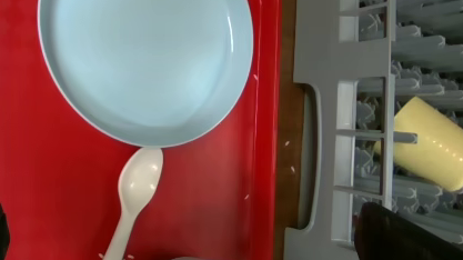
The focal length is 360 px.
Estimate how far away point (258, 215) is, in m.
0.346
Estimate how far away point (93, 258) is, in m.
0.268
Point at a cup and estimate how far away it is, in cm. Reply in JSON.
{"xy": [446, 157], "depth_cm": 34.3}
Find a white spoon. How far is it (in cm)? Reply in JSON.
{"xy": [141, 173], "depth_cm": 27.9}
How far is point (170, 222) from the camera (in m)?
0.302
